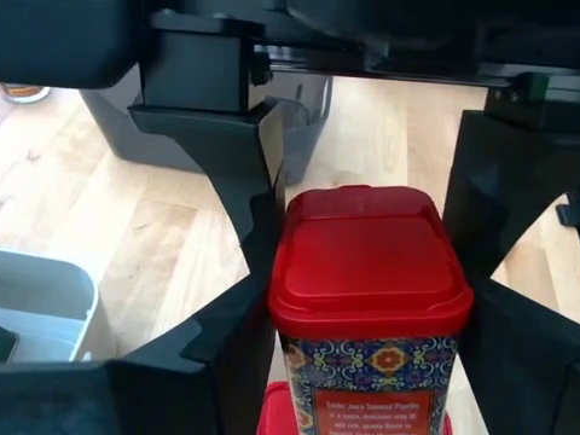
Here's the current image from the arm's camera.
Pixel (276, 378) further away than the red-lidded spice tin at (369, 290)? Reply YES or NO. YES.
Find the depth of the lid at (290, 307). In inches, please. It's 3.3 in away.
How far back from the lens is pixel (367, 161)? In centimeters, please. It's about 39.8 cm away.
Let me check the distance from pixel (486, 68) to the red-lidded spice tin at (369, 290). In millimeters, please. I'd say 64 mm.
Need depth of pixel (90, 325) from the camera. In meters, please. 0.202 m from the camera.
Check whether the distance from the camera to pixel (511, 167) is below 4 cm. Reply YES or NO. NO.
